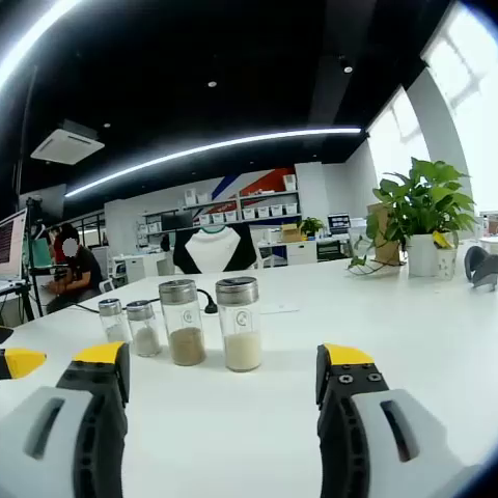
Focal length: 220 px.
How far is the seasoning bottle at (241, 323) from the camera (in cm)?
27.6
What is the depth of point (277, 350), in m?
0.308
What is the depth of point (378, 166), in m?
3.065
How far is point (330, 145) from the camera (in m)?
4.138
